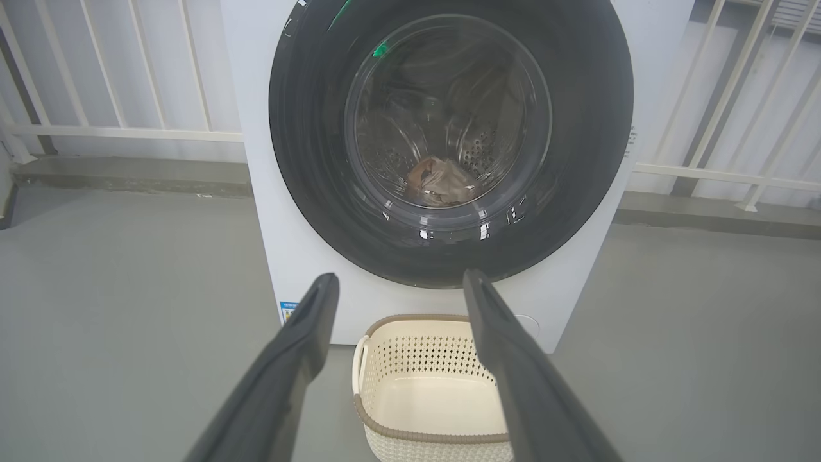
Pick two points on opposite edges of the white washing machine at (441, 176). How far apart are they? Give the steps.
Actual size ≈ 56.5 cm
Endpoints: (251, 176), (628, 176)
Size in the image = 628 - 251 = 377 px
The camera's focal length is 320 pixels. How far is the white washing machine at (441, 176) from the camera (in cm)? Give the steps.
Depth = focal length × actual size / size in the image = 320 × 56.5 / 377 = 48.0 cm
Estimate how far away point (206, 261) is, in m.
0.893
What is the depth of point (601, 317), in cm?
76.5
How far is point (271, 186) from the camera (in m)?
0.480
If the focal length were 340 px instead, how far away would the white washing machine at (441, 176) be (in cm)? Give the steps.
Depth = focal length × actual size / size in the image = 340 × 56.5 / 377 = 51.0 cm
